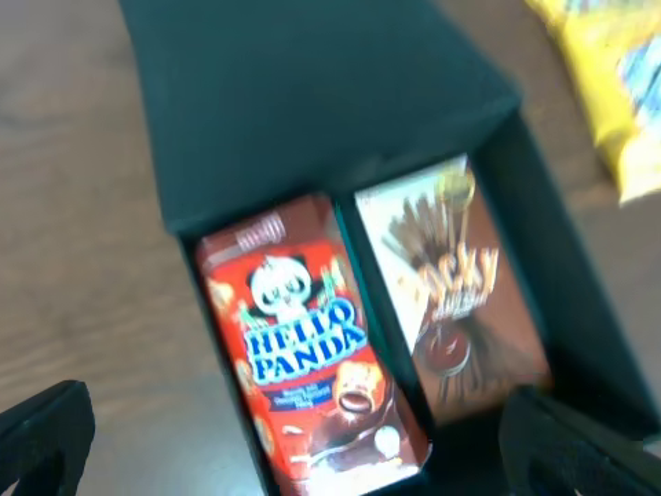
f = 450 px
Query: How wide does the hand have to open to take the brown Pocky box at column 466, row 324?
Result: about 7.5 cm
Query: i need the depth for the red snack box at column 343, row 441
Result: about 20.8 cm
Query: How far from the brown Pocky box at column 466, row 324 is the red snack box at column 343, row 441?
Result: about 11.1 cm
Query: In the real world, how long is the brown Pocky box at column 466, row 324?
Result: about 14.6 cm
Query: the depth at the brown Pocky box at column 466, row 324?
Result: about 27.0 cm
